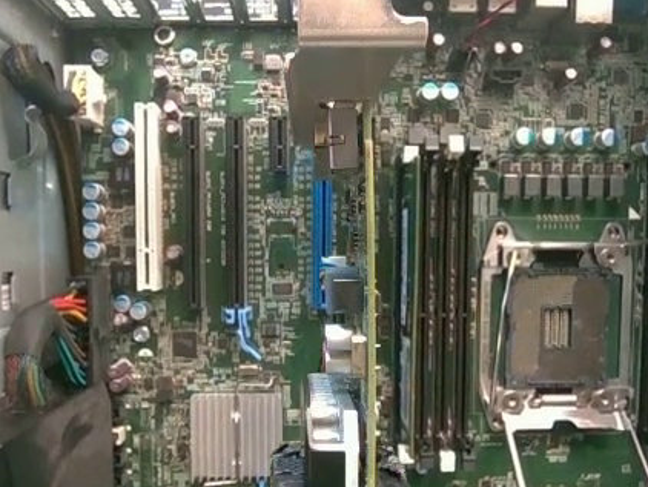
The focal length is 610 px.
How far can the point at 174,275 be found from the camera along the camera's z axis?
0.952ft

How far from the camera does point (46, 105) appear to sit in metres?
0.23

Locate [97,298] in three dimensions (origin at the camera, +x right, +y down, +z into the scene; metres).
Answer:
(-0.103, 0.025, 0.271)

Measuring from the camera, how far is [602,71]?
30.2 centimetres

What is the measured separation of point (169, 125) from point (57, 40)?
65 mm

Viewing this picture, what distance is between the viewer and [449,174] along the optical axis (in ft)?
0.96

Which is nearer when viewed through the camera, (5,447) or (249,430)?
(5,447)

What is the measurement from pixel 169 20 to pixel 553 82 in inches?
7.27

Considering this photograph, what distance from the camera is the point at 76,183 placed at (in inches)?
11.20

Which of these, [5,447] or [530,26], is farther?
[530,26]

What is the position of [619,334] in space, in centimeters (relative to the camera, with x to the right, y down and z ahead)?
(14.7, 4.5, 30.1)

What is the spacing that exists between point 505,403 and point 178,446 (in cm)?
16.2

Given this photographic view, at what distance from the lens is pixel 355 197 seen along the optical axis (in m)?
0.29

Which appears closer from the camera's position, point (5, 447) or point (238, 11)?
point (5, 447)

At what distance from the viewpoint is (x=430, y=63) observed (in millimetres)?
298

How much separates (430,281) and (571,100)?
112 millimetres

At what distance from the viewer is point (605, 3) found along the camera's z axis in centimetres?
27.3

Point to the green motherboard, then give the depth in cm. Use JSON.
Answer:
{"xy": [263, 241], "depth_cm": 29.3}
